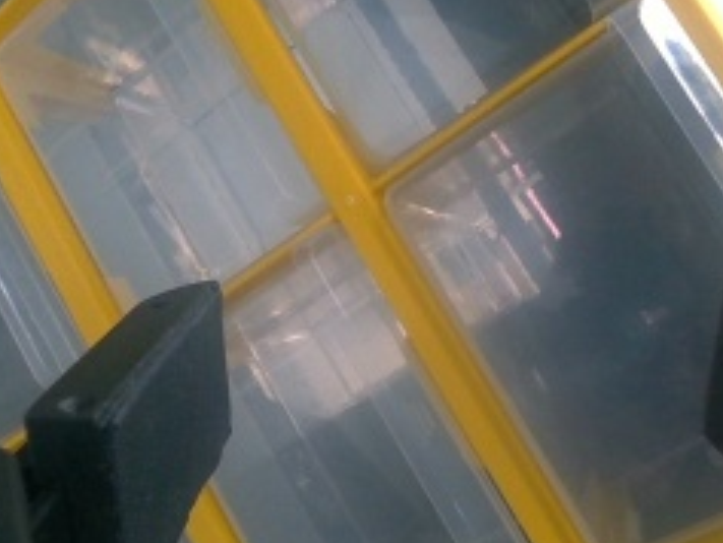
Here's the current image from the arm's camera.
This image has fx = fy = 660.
### Which is nearer to the camera, would you say: the surface at 83,218 or the surface at 660,257?
(A) the surface at 83,218
(B) the surface at 660,257
B

### Could you tell me how far apart the surface at 83,218 and the surface at 660,257 really are?
(A) 1.4 in
(B) 2.4 in
(C) 4.1 in
(D) 7.0 in
D

### How far off is the surface at 416,205 from whoever took this picture?
(A) 13.0 in
(B) 7.0 in
B

### Please tell me the depth of the surface at 184,303 as seen from the camera.
(A) 5.3 in
(B) 10.5 in
(C) 3.7 in
(D) 7.4 in
C

### From the surface at 709,529, how far is the surface at 416,205?
(A) 16.3 in
(B) 4.3 in
(C) 8.3 in
B

### What's the camera's distance to the surface at 541,32?
(A) 6.5 in
(B) 4.4 in
(C) 9.7 in
A

